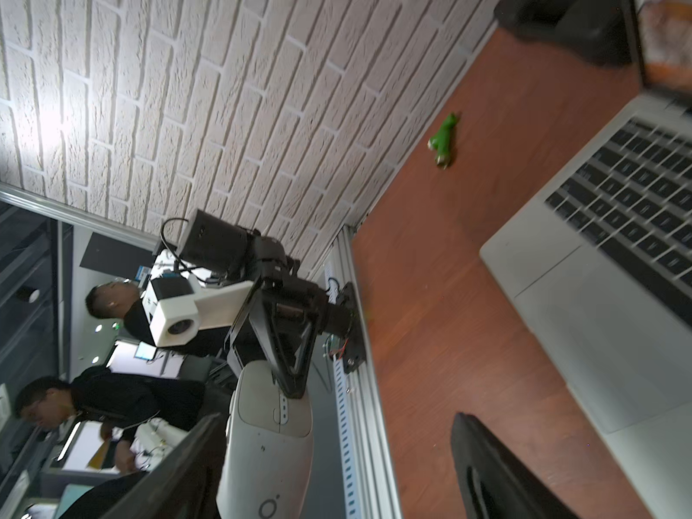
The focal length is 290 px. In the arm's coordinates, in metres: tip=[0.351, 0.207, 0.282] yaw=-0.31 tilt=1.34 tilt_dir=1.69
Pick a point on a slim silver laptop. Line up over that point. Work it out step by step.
Slim silver laptop: at (625, 262)
Spot straight below the gripper: (666, 456)
Offset right in the picture ≈ 0.040 m, after correcting for the viewing angle (in raw pixels, the point is left of the landing spot)
Offset up in the picture ≈ 0.128 m
Picture right, in the arm's axes = (cos(yaw), sin(yaw)) = (cos(-0.31), sin(-0.31)) = (0.952, -0.305)
Picture up, in the arm's axes = (-sin(yaw), cos(yaw)) = (0.305, 0.952)
Move = offset right × picture right + offset up × picture up = 0.040 × (0.952, -0.305) + 0.128 × (0.305, 0.952) = (0.077, 0.110) m
Goal = tip + move = (0.351, 0.207) + (0.077, 0.110) = (0.428, 0.317) m
Distance to move = √(0.077² + 0.110²) = 0.134 m
Lined up before moving (within 0.02 m)? 0.134 ≥ 0.02, so no
